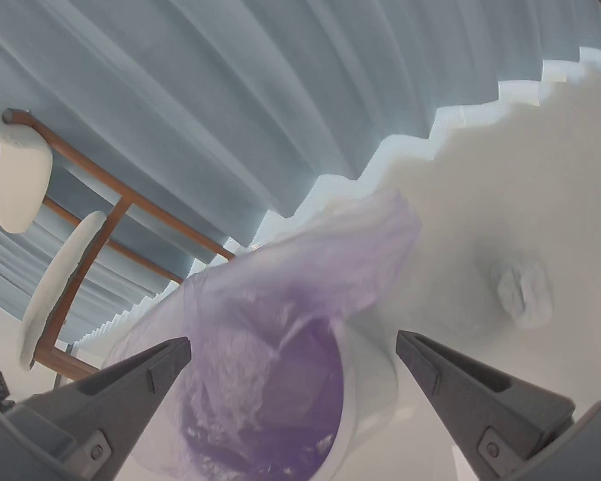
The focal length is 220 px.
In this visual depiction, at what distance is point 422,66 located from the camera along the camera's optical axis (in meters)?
0.39

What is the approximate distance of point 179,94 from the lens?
35.6cm

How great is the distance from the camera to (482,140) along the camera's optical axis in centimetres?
40.8

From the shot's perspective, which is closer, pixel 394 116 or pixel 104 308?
pixel 394 116

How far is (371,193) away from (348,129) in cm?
16.7

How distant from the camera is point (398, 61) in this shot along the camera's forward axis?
1.147 ft

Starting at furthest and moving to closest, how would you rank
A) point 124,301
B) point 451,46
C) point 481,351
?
point 124,301
point 451,46
point 481,351

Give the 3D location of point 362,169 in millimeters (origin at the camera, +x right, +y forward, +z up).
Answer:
(159, 545, 180)

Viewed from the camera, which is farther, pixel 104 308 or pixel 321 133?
pixel 104 308

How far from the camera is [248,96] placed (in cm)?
44.6

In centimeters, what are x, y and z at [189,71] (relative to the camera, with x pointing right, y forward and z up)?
(-22.1, 35.2, 33.6)

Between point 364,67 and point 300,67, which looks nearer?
point 300,67

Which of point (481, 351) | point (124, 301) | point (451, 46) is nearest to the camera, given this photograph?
point (481, 351)

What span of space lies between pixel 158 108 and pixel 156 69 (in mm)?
127

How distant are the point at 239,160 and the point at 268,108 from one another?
0.478 ft

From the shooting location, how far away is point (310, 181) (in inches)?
24.93

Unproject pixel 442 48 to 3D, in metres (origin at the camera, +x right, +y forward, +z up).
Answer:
(0.320, 0.349, 0.422)

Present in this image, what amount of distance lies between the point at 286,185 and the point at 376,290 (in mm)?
348

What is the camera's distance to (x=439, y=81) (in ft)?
1.39

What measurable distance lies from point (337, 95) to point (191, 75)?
1.014ft

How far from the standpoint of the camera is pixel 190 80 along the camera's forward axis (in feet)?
1.18

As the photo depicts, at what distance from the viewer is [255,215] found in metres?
0.69

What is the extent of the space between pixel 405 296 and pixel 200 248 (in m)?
0.66
